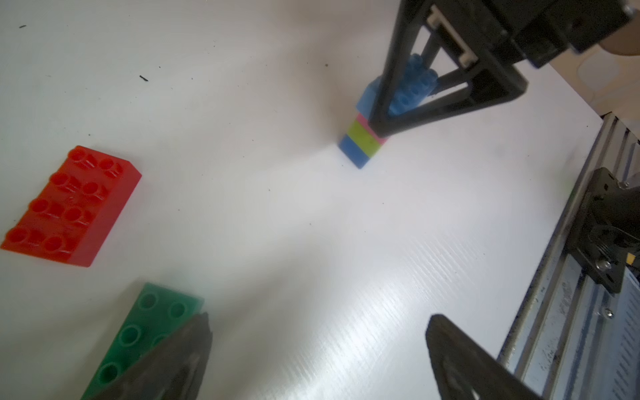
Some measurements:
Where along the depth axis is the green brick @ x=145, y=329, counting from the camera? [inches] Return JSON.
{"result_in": 4.7}

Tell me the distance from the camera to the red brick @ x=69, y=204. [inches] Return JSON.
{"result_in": 5.1}

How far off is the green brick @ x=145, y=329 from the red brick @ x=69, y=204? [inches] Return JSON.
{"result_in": 3.2}

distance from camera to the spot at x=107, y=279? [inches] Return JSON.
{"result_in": 5.4}

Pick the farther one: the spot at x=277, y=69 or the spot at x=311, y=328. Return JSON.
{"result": "spot at x=277, y=69"}

